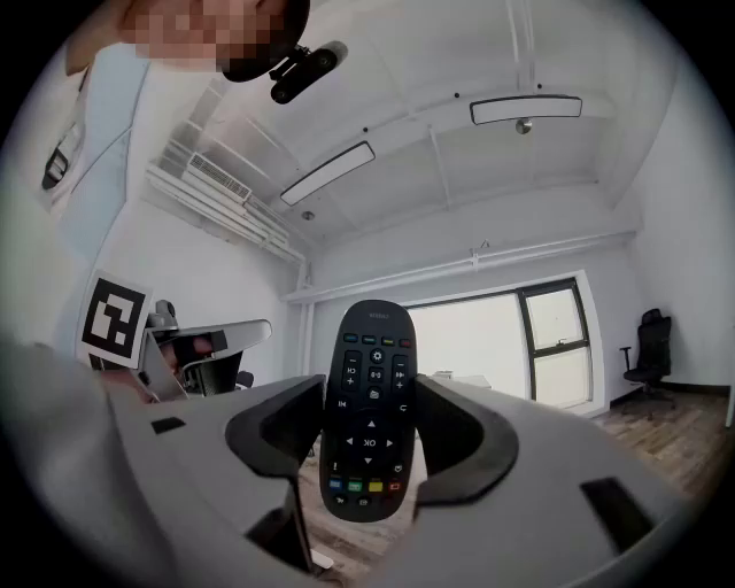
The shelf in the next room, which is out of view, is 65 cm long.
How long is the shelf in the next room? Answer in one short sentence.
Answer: The shelf is 65 cm long.
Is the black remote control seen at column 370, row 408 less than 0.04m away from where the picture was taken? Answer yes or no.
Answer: No
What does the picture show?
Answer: A gripper's jaws are on either side of a black remote control in a white room with ceiling lights, a window, and a black office chair on a wooden floor.
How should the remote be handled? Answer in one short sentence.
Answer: Hold it gently by its sides so that no buttons get pressed.
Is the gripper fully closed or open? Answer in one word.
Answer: Open
